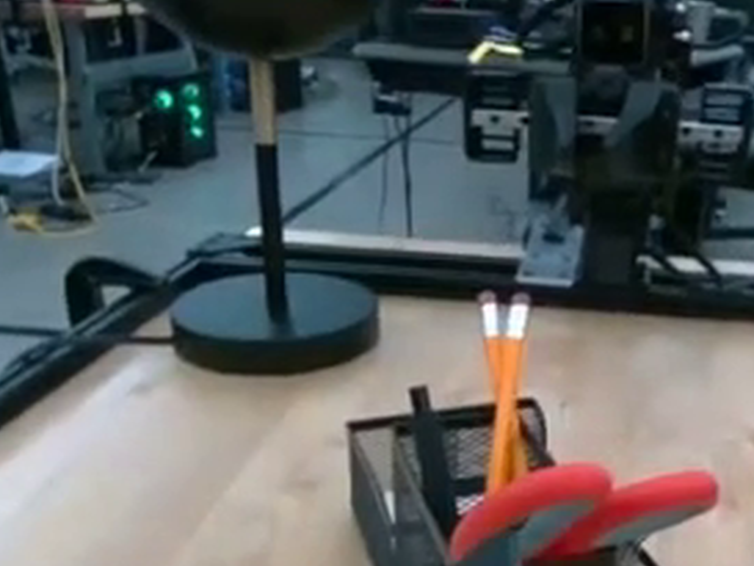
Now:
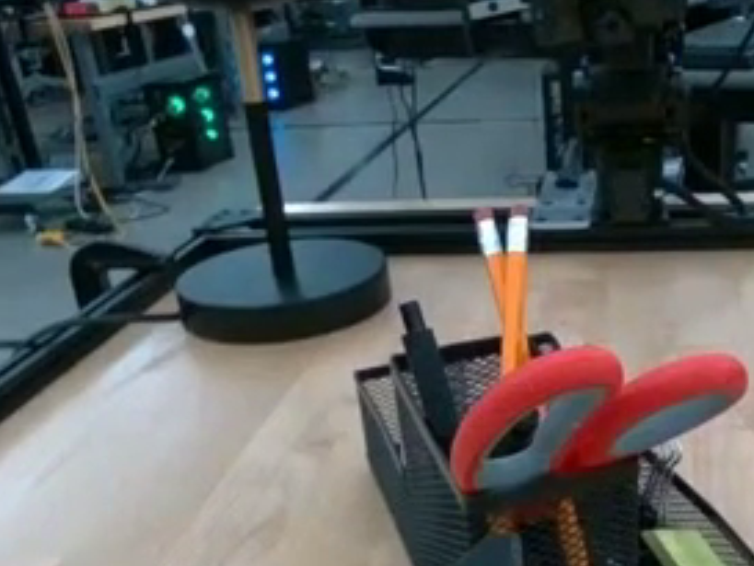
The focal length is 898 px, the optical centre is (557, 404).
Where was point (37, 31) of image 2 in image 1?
[29, 13]
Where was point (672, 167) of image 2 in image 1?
[653, 227]
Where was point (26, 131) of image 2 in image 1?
[7, 110]
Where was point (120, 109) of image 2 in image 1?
[105, 98]
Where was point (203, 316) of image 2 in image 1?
[195, 344]
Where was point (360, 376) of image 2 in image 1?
[351, 427]
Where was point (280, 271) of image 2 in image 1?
[274, 306]
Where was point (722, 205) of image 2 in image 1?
[699, 274]
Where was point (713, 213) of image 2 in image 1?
[691, 283]
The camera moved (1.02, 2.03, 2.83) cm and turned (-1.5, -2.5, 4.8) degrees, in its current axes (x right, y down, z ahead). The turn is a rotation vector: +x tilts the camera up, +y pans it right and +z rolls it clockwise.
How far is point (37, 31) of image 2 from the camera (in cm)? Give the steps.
Same point in image 1: (29, 13)
Lens distortion: small
Without the rotation = (29, 13) rotated by (1.5, 2.5, -4.8) degrees = (44, 39)
Disparity in y = 39 - 31 = 8 px, too small to triangulate
Estimated depth ≈ 382.7 cm
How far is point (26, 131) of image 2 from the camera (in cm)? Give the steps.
Same point in image 1: (7, 110)
Lens distortion: small
Without the rotation = (7, 110) rotated by (1.5, 2.5, -4.8) degrees = (32, 137)
Disparity in x = 32 - 26 = 6 px, too small to triangulate
Estimated depth ≈ 392.9 cm
